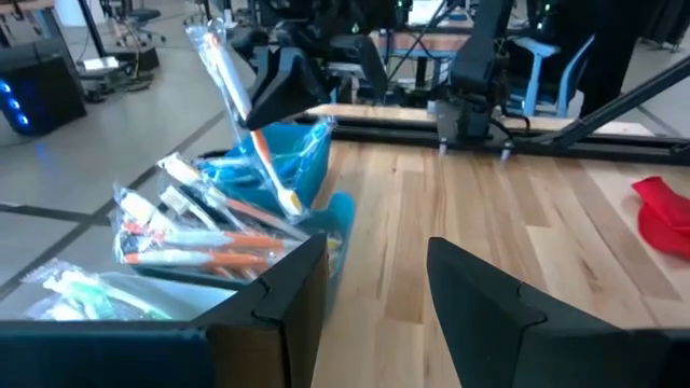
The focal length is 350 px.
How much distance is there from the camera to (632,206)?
489mm

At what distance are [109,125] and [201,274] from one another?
3.16 m

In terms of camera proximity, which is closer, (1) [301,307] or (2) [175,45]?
(1) [301,307]

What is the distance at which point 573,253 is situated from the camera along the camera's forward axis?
41.4cm

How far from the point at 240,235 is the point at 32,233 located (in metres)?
2.05

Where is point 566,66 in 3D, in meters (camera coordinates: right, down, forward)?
(1.101, -0.657, 1.734)

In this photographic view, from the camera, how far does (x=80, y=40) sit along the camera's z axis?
3.91 metres

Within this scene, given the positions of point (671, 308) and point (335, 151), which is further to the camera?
point (335, 151)

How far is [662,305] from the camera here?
0.35 m

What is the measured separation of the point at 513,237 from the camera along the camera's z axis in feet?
1.44

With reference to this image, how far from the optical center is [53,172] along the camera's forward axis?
7.313 ft

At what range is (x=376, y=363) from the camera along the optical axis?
30.5 cm

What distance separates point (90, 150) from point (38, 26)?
1.65 meters

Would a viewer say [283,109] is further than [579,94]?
No

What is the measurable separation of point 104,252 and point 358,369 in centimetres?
176.9

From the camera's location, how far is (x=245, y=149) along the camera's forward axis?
0.50 meters

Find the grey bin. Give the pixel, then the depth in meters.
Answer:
(205, 277), 0.279 meters

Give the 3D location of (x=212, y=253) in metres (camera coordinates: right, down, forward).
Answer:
(-0.123, 0.052, 0.318)
